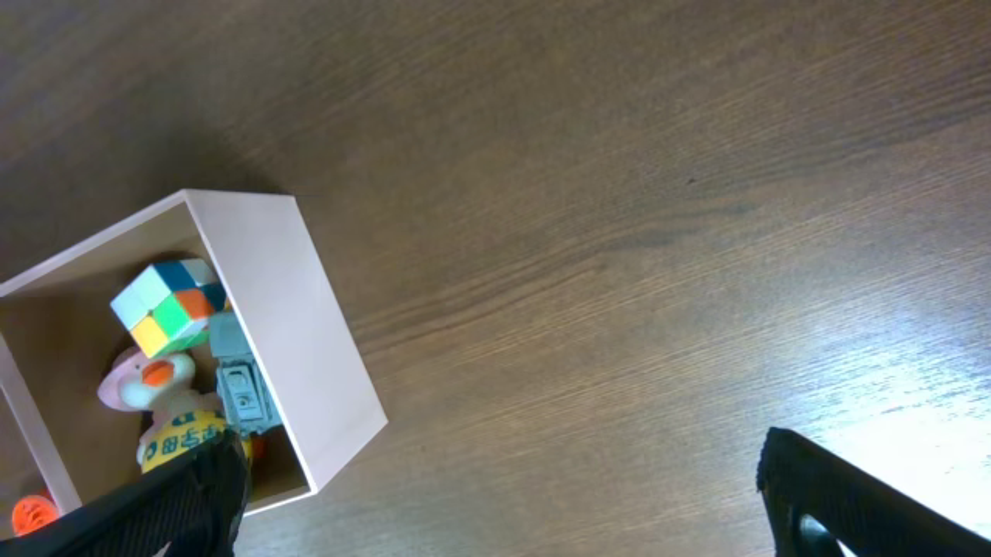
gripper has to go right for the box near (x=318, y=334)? no
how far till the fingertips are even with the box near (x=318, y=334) 21.6 cm
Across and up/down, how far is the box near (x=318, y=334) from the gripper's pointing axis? left 11.7 cm, down 10.3 cm
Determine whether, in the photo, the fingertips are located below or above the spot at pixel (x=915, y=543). above
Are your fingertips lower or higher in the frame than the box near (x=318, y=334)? lower
